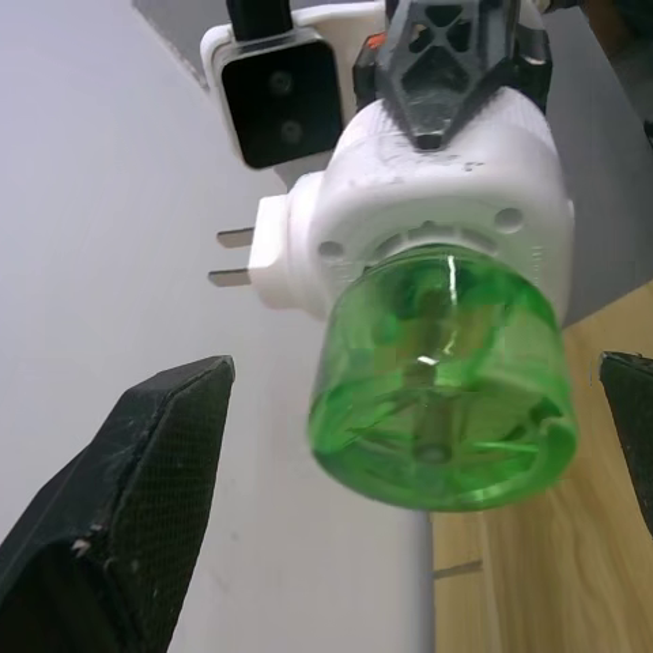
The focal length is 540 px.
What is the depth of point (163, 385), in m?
0.08
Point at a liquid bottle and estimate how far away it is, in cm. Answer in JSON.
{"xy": [441, 385], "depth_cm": 7.9}
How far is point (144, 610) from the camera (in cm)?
6.5
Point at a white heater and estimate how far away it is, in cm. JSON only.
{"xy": [436, 184], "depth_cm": 9.3}
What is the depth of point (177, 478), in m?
0.07
